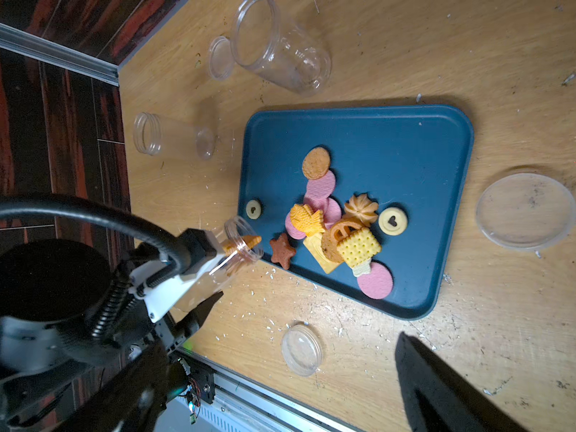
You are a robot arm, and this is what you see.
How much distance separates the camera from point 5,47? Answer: 21.5 in.
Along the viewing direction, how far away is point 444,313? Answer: 10.5 in.
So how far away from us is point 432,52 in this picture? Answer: 10.1 in.
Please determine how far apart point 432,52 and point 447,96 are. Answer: 1.9 in.
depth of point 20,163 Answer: 22.3 in.
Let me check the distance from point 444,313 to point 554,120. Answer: 7.5 in.
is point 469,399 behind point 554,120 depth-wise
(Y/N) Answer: N.
